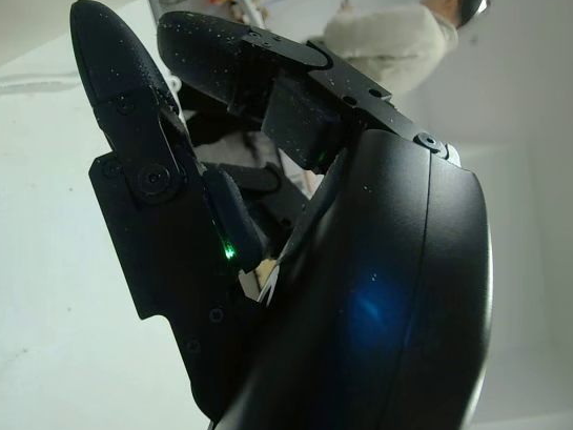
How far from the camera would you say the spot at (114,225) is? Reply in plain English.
The spot at (114,225) lies at roughly 7.3cm from the camera.
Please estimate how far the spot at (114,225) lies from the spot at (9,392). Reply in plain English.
The direct distance between the spot at (114,225) and the spot at (9,392) works out to 24.0cm.
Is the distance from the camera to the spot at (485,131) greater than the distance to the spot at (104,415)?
Yes
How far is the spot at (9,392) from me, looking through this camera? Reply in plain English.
From where the picture was taken, the spot at (9,392) is about 21.0cm away.
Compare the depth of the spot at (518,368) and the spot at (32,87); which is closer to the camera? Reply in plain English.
Between the spot at (518,368) and the spot at (32,87), the lens is nearest to the spot at (32,87).
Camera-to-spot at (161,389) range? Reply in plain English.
The depth of the spot at (161,389) is 36.3cm.
